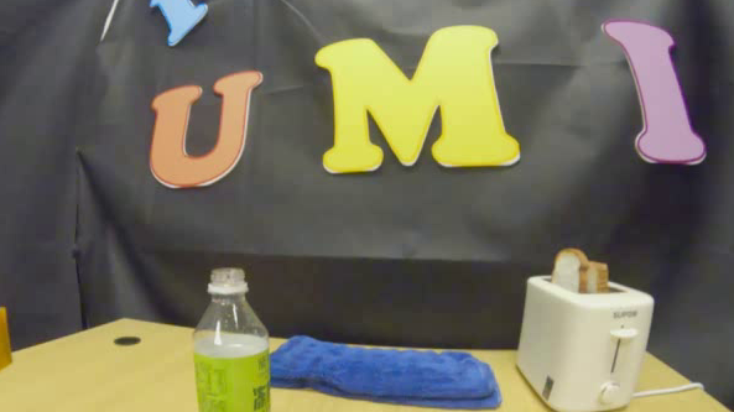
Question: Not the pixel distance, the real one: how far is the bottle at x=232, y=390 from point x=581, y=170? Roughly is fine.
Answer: 603 mm

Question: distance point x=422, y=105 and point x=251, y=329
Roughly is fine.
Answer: 561 mm

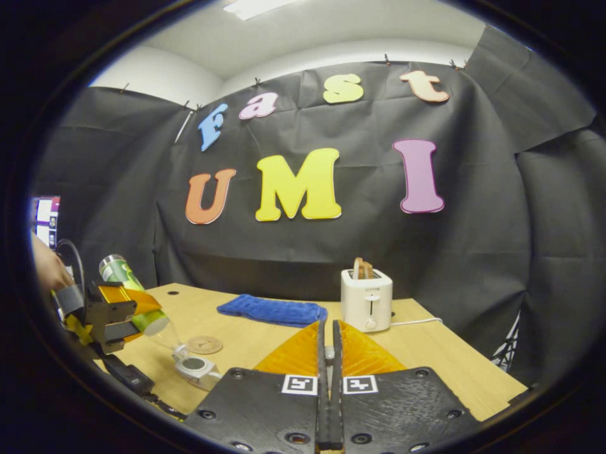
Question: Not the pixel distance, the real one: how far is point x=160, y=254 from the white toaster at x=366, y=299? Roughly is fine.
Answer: 1120 mm

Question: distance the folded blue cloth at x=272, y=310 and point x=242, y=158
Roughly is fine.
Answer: 767 mm

